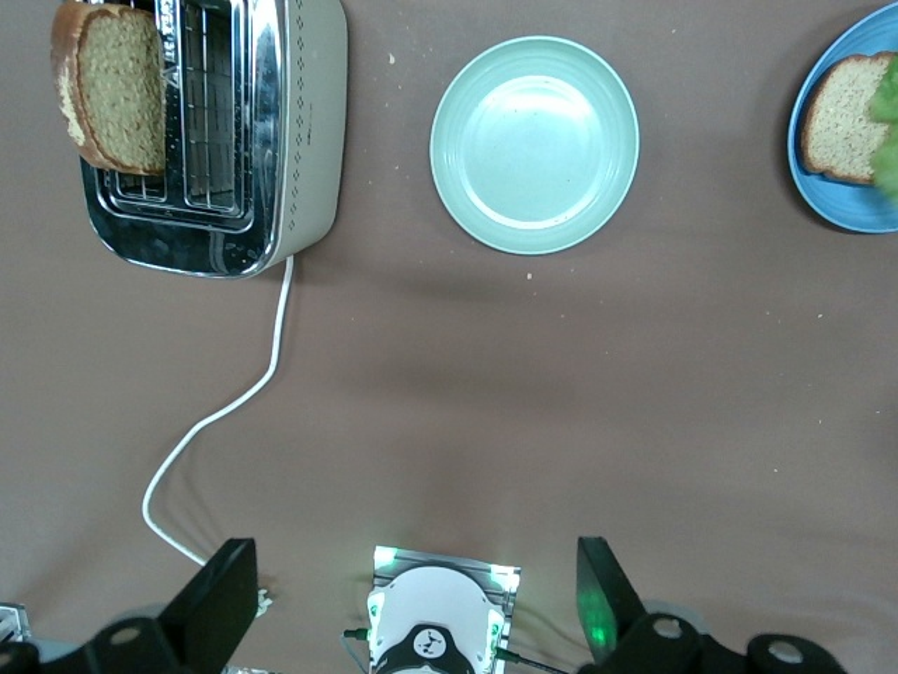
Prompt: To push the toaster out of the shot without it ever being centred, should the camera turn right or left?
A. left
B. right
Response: B. right

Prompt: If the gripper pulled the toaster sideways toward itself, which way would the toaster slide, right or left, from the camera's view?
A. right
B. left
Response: A. right

